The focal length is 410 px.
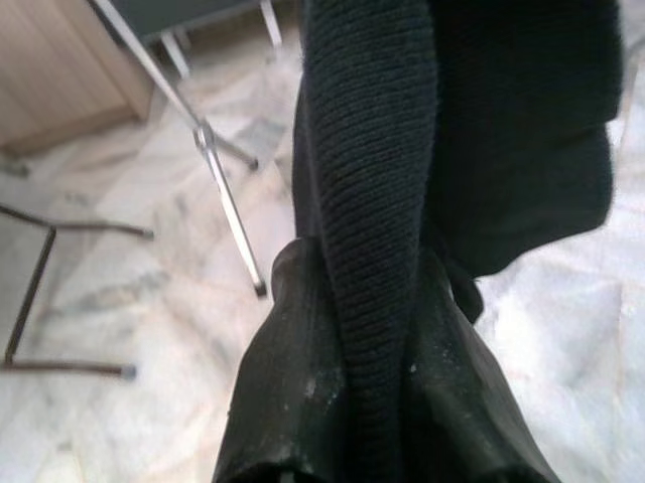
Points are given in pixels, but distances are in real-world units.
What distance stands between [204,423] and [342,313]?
0.836 metres

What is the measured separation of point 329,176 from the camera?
60 millimetres

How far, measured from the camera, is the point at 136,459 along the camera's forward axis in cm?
78.3

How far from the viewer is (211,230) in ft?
3.484

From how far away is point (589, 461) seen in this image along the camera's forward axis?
24.63 inches

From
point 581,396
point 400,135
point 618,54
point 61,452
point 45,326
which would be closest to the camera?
point 400,135

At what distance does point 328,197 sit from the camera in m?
0.061

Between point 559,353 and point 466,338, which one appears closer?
point 466,338

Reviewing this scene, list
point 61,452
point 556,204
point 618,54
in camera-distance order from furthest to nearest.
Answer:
point 61,452 → point 556,204 → point 618,54

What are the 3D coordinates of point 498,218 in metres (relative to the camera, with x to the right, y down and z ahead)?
(0.049, -0.007, 0.114)

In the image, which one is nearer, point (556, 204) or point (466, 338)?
point (466, 338)

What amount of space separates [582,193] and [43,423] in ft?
3.578

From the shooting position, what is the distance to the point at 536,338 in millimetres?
755

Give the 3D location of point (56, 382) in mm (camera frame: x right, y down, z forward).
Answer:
(-603, 314, 917)

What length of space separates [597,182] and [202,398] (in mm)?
840

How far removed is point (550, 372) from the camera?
71.8 cm

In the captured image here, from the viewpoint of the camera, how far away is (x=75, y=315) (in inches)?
39.59

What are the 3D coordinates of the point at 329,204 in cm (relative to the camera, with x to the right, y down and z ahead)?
(0.1, -0.6, 6.1)

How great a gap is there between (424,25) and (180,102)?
78.2 cm

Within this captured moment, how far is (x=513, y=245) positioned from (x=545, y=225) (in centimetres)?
1.1

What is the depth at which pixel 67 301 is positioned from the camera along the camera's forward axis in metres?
1.039

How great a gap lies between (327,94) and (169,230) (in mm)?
1119

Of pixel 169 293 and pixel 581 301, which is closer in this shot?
pixel 581 301
